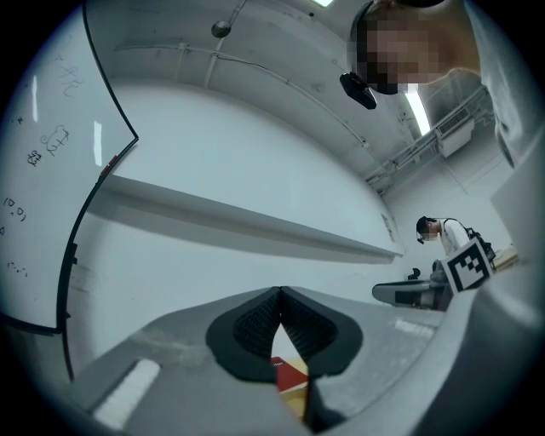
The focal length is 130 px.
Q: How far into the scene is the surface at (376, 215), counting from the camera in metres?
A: ~1.69 metres.
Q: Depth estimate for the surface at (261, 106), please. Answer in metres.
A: ~1.32 metres.
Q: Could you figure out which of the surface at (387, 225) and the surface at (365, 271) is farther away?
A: The surface at (387, 225).
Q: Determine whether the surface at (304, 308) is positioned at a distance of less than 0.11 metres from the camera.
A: Yes.
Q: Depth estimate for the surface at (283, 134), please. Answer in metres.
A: ~1.22 metres.
